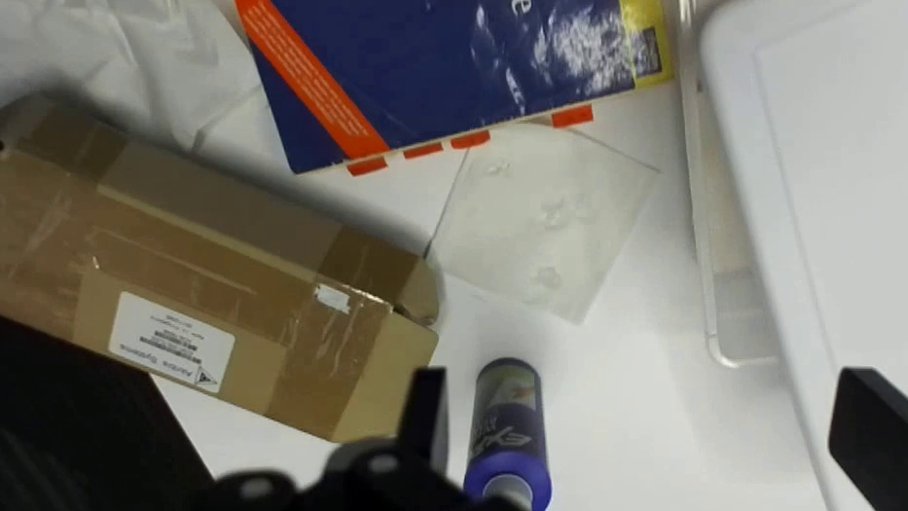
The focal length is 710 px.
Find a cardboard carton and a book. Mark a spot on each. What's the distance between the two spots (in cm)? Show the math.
Cardboard carton: at (197, 281), depth ≈ 45.3 cm
Book: at (459, 47), depth ≈ 41.8 cm
Difference in the image plane ≈ 21.7 cm
Depth difference = 45.3 - 41.8 = 3.5 cm
Straight-line distance = √(difference in the image plane² + depth difference²) = √(21.7² + 3.5²) = 22.0 cm
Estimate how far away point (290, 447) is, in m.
0.561
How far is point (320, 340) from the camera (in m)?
0.469
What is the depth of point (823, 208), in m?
0.364
